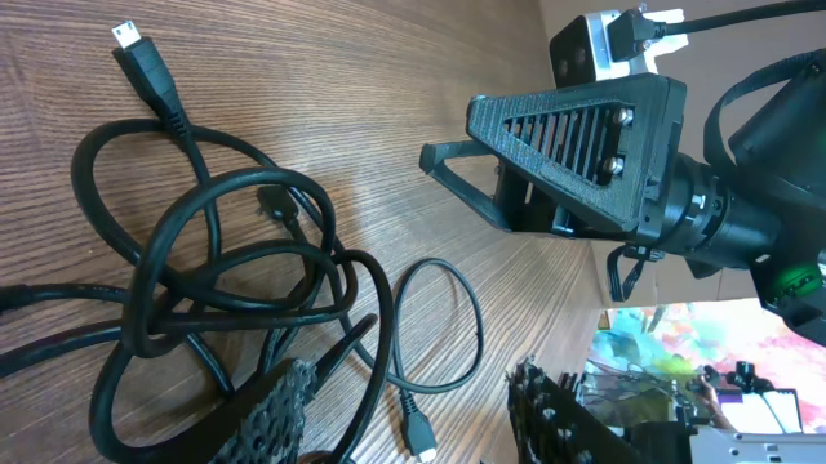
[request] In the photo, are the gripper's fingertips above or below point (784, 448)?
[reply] above
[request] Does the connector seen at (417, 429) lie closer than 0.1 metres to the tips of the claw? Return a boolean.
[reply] false
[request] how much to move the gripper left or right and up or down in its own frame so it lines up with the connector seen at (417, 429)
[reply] right: 0.003 metres, down: 0.182 metres
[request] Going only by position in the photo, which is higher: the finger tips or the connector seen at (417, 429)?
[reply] the finger tips
